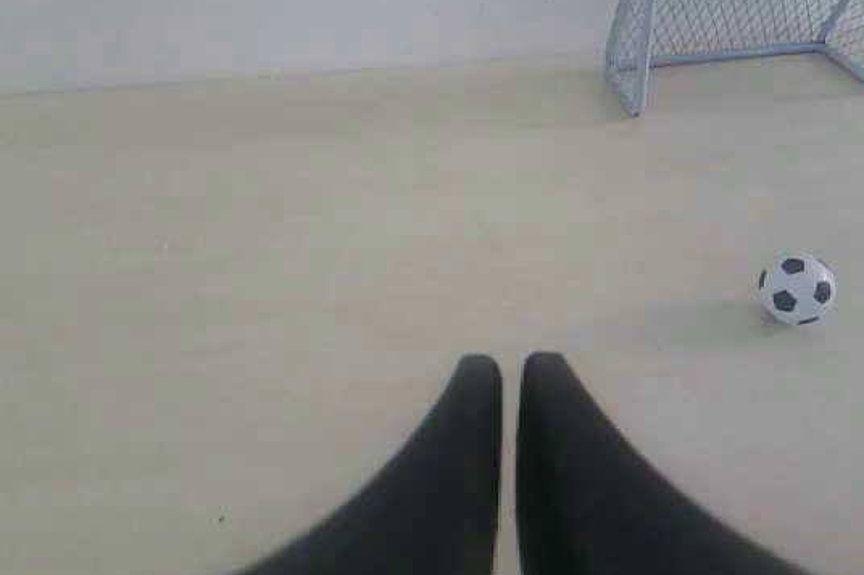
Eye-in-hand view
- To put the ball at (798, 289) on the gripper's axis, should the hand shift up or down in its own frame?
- Go down.
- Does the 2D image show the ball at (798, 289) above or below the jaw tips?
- The ball at (798, 289) appears above the jaw tips in the 2D image.
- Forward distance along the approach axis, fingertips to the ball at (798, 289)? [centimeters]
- Still 24.1 centimeters.
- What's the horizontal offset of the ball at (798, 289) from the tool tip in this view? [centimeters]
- For the ball at (798, 289): 13.2 centimeters right.
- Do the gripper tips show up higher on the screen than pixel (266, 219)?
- No.
